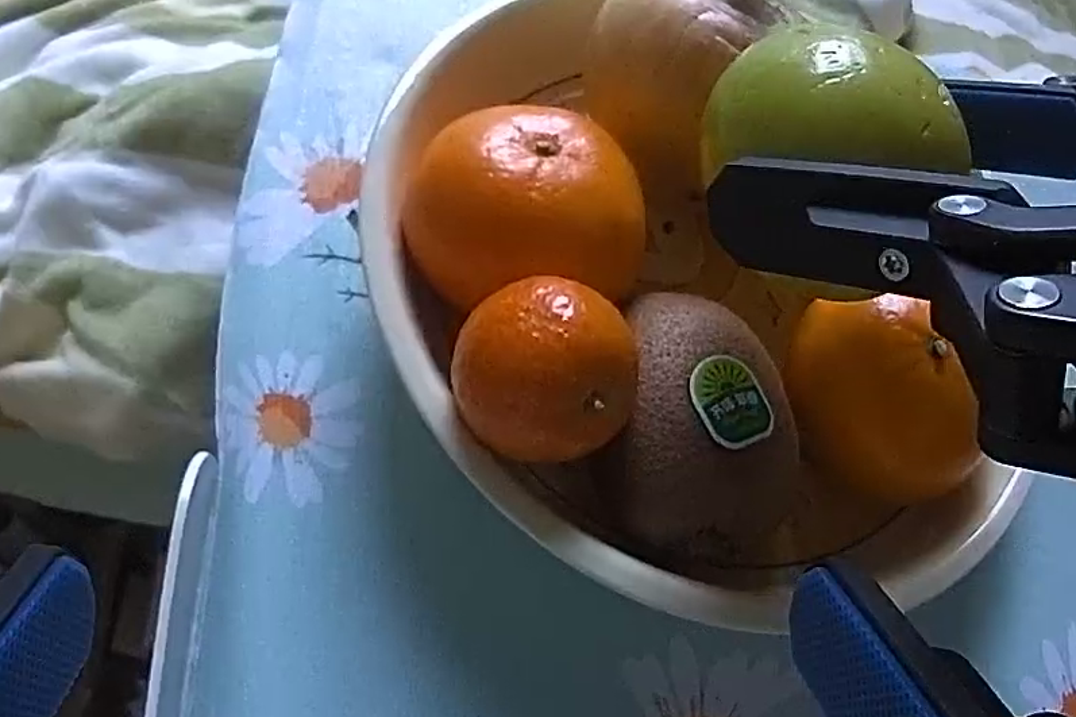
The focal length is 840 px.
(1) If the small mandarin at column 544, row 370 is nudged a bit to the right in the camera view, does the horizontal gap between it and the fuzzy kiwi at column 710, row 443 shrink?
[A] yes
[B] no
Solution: A
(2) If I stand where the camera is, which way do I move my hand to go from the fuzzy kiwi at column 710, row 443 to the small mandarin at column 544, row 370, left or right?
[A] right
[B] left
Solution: B
